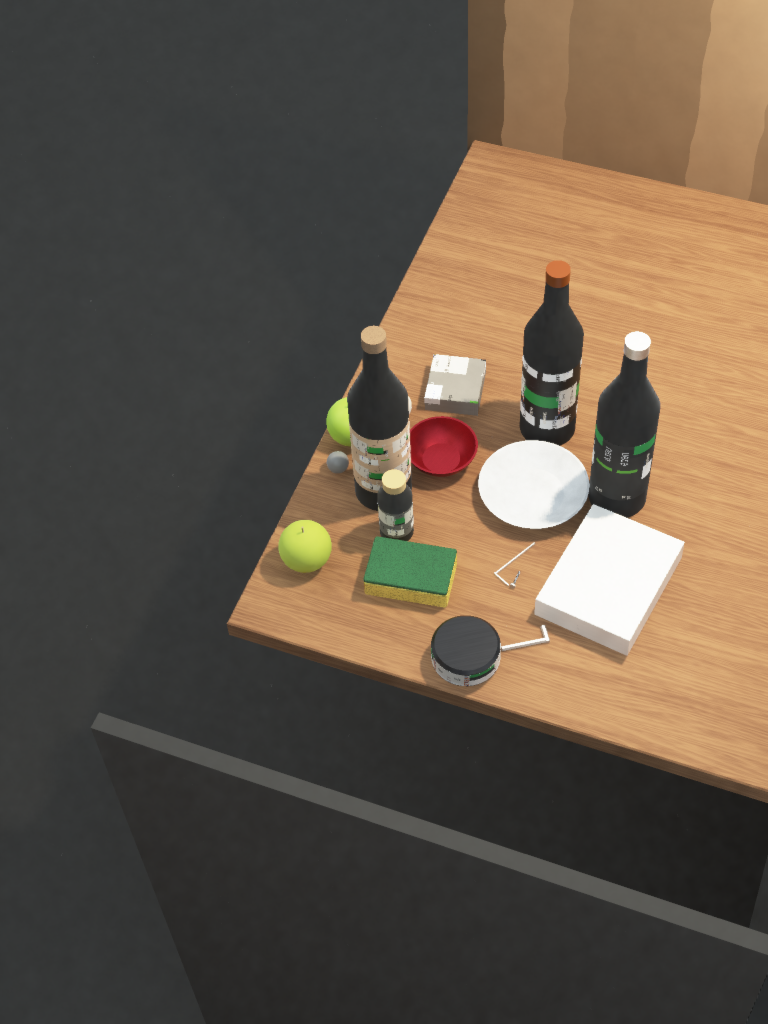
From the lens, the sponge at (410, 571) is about 2.01 m away.
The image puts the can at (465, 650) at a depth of 1.94 m.
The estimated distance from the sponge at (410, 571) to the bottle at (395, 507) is 0.08 m.
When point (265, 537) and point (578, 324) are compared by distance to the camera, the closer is point (578, 324).
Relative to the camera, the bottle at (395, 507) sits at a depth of 2.01 m.
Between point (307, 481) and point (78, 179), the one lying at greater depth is point (78, 179).
